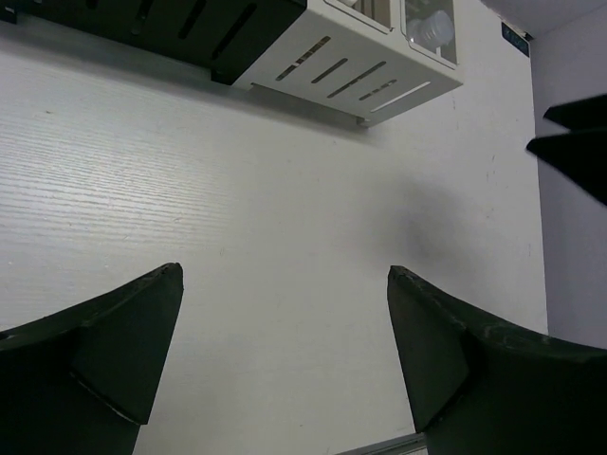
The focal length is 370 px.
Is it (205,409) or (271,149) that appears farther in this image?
(271,149)

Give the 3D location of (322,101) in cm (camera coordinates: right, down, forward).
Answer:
(2.8, -13.7, 39.3)

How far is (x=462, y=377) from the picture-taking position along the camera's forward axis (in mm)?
81

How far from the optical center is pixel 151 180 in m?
0.312

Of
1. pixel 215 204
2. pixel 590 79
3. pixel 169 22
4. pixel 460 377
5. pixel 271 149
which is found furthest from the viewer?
pixel 590 79

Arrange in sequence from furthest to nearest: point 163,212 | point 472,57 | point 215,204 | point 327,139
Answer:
point 472,57 → point 327,139 → point 215,204 → point 163,212

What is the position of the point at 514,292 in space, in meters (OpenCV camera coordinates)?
(0.370, 0.104, 0.626)

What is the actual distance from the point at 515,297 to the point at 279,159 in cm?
49.5

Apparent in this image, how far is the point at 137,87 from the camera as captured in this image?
31.2 cm

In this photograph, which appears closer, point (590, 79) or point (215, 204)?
point (215, 204)

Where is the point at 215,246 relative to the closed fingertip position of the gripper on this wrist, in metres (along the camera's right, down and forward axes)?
(-0.068, -0.002, 0.188)

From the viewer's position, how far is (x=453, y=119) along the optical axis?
22.65 inches

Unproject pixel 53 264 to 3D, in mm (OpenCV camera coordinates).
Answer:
(-176, 25, 267)

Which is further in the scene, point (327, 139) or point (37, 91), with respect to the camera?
point (327, 139)

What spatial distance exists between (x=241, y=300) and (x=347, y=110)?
0.238 m

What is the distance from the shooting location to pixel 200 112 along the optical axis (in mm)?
342

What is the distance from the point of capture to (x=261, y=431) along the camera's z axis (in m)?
0.345

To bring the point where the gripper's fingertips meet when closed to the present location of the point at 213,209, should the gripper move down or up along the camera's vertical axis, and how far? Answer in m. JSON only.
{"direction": "up", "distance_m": 0.036}

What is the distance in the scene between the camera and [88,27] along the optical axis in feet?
0.888

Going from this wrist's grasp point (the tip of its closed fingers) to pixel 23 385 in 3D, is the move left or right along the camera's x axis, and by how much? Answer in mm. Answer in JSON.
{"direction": "left", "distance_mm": 43}

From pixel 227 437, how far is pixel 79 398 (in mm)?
284

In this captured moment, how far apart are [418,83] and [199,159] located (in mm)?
221

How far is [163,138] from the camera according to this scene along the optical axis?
321 millimetres

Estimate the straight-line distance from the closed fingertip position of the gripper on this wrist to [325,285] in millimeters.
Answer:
260

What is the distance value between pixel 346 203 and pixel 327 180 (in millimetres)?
36

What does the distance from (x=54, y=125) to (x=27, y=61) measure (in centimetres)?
4.9

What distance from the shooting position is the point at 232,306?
1.120 feet
